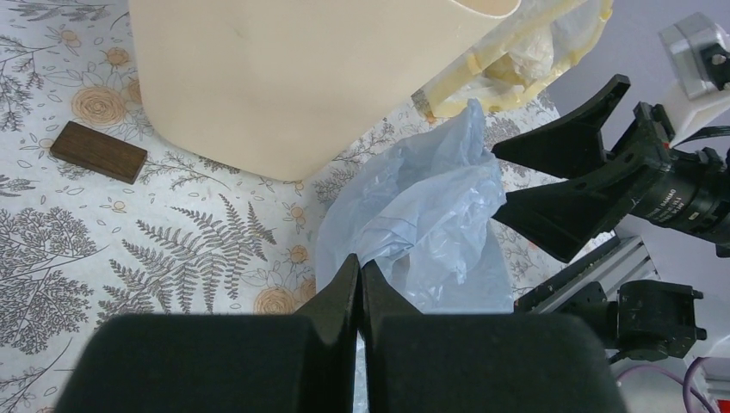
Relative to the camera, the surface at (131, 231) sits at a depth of three hundred six millimetres.
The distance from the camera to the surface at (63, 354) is two hundred sixty-three millimetres.
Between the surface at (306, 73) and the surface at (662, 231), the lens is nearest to the surface at (306, 73).
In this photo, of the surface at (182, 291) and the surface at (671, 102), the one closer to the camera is the surface at (671, 102).
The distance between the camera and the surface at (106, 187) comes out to three hundred seven millimetres.
